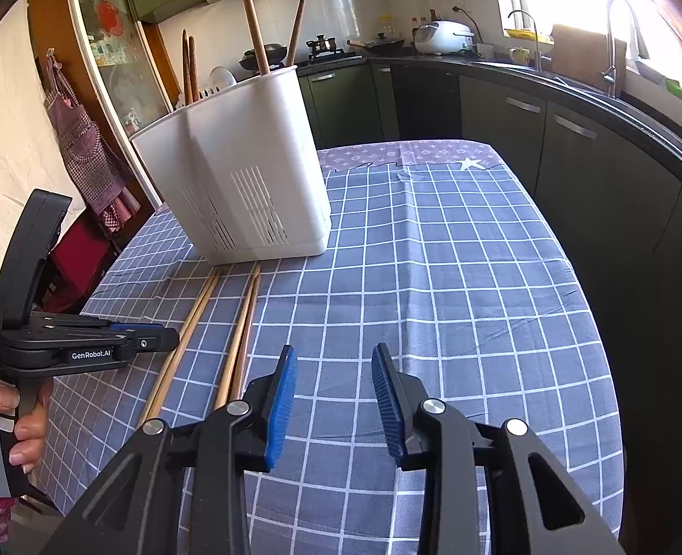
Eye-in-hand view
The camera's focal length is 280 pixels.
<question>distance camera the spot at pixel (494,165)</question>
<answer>31.5 centimeters.</answer>
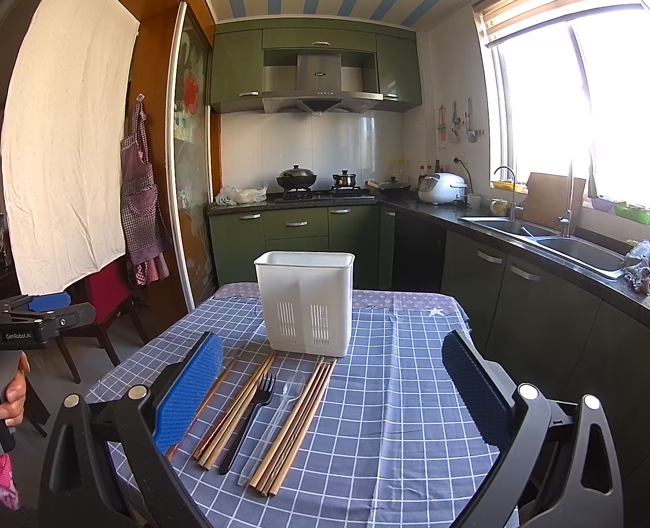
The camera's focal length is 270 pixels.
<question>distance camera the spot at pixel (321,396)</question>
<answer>33.5 centimeters.</answer>
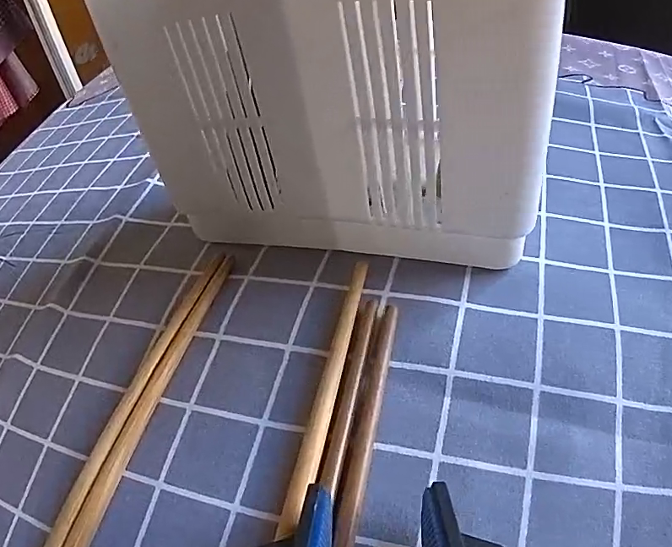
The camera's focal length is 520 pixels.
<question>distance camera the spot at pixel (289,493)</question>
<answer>12.9 centimeters.</answer>
